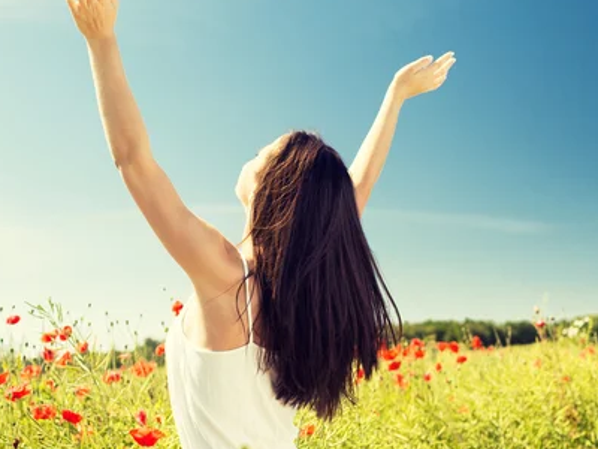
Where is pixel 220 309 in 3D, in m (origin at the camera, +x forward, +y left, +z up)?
(1.73, 0.18, -0.19)

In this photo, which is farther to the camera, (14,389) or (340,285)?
(14,389)

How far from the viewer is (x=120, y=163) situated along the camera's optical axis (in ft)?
5.29

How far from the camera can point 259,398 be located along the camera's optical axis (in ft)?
5.98

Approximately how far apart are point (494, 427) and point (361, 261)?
2.44 m

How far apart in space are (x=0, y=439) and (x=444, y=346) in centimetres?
294

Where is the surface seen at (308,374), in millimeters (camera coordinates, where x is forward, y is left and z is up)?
(1816, -23, -362)

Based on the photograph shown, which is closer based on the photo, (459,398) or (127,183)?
(127,183)

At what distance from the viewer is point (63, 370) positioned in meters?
3.60

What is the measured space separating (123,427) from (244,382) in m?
1.67

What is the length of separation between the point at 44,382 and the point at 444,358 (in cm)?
315

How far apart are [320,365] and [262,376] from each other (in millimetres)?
148

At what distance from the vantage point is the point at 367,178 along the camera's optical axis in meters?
2.86

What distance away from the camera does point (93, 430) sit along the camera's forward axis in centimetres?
303

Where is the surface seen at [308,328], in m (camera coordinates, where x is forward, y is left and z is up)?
(1.82, -0.02, -0.25)

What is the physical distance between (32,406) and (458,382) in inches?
109

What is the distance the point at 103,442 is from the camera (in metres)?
3.07

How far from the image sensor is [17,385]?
3.45 metres

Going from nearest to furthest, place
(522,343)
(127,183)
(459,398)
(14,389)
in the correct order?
(127,183)
(14,389)
(459,398)
(522,343)

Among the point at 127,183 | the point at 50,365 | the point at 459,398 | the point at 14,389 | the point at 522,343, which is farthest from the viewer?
the point at 522,343

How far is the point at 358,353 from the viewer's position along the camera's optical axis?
201 cm

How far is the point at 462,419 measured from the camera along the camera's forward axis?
414 centimetres

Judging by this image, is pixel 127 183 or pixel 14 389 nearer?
pixel 127 183
